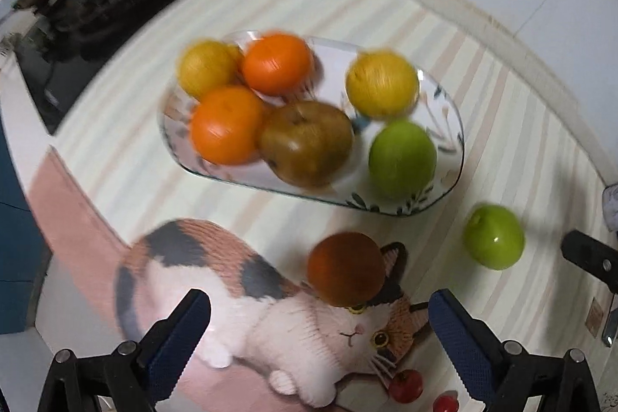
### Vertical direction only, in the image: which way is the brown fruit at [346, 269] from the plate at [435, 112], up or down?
down

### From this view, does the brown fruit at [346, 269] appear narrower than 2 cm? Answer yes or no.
No

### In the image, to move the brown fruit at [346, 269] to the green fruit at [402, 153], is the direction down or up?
up

